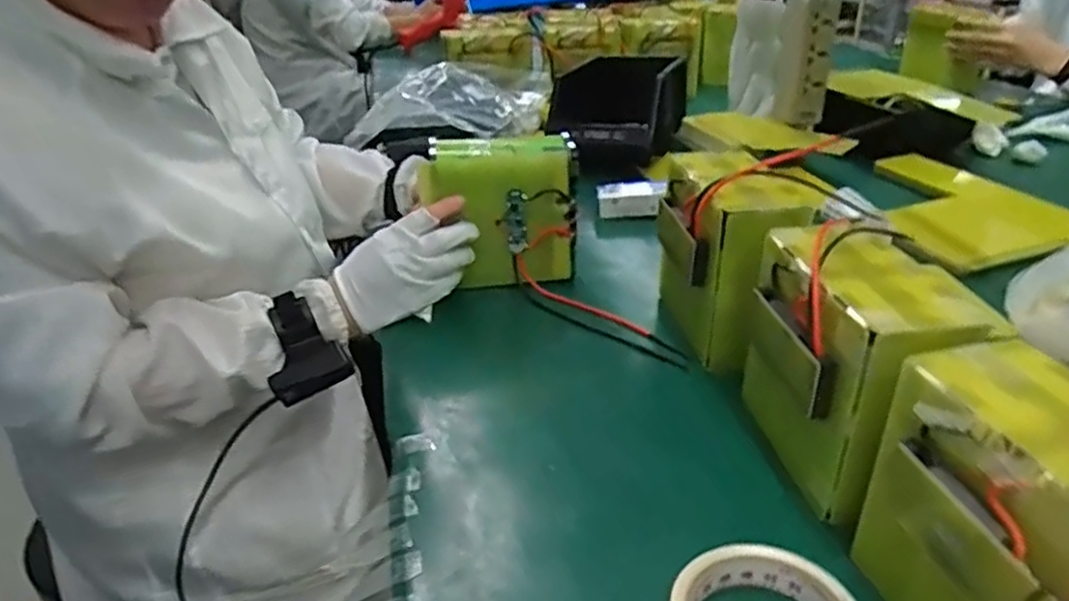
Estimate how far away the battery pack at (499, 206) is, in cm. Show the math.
Edges: (421, 200), (575, 200)
True size ≈ 15.5 cm
Size in pixels = 575 - 421 = 154 px
Focal length ≈ 730 px
Depth = focal length · true size / size in pixels = 730 · 15.5 / 154 = 73.5 cm
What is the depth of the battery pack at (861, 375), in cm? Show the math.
Edges: (969, 288), (797, 488)
True size ≈ 17.4 cm
Size in pixels = √((969 - 797)² + (488 - 288)²) = 264 px
Depth = focal length · true size / size in pixels = 730 · 17.4 / 264 = 48.1 cm
